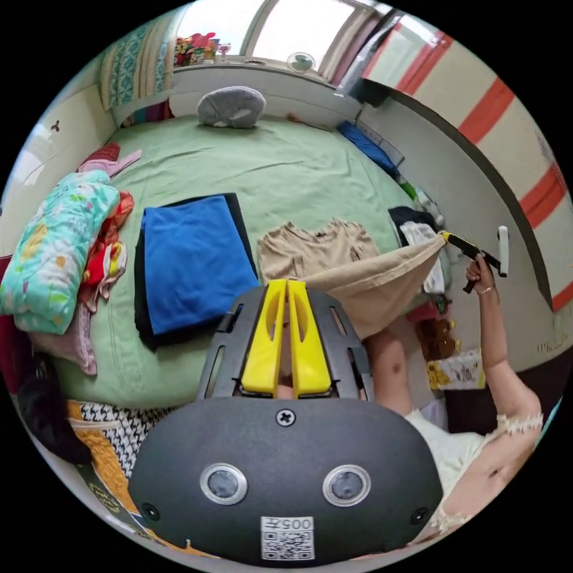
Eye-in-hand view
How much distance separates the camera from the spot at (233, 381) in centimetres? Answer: approximately 6.2 cm
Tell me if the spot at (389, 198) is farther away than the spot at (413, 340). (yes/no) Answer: no
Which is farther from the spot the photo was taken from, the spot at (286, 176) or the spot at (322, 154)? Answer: the spot at (322, 154)
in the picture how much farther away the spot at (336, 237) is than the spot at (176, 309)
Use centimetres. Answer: approximately 27.0 cm
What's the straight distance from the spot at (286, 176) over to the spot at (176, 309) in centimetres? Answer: approximately 66.1 cm
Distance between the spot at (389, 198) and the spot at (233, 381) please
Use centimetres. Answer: approximately 120.4 cm
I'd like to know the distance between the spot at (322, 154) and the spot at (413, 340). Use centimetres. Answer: approximately 160.9 cm
